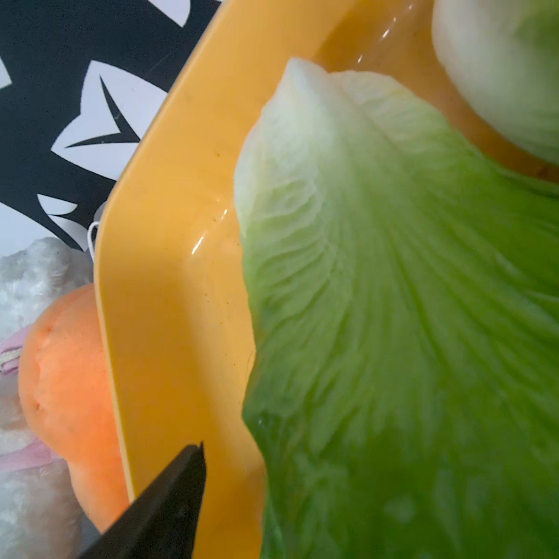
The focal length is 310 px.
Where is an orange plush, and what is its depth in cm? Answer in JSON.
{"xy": [62, 381], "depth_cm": 18.9}
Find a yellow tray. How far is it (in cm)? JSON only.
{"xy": [167, 266], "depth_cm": 23.7}
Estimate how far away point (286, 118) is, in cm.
11.7
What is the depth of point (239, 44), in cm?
14.9
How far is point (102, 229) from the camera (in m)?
0.203
